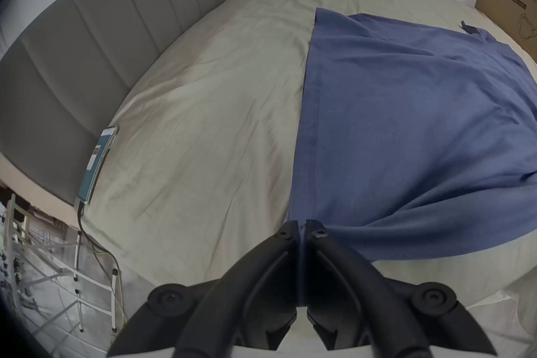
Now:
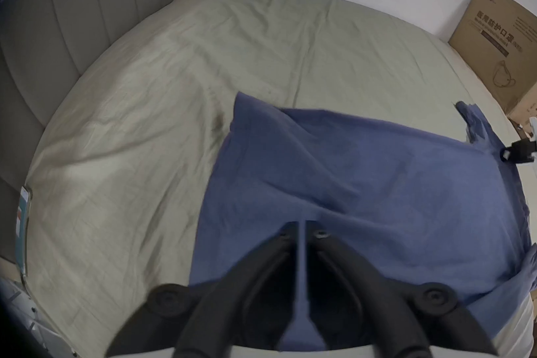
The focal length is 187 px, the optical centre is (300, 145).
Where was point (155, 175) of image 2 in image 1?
[270, 72]
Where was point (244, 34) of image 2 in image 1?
[306, 7]
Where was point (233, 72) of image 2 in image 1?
[309, 25]
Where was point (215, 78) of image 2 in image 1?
[298, 28]
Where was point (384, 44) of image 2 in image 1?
[414, 7]
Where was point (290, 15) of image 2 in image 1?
out of view
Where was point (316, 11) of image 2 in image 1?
out of view
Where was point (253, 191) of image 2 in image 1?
[346, 69]
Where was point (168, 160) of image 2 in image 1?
[279, 64]
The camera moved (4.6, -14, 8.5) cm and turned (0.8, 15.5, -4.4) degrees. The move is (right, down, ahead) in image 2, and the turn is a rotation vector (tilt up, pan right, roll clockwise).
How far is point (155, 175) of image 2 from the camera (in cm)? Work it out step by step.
In image 1: (270, 72)
Lens distortion: too large to triangulate
Estimated depth ≈ 15.5 cm
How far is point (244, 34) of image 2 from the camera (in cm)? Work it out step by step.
In image 1: (306, 7)
Lens distortion: too large to triangulate
Estimated depth ≈ 32.7 cm
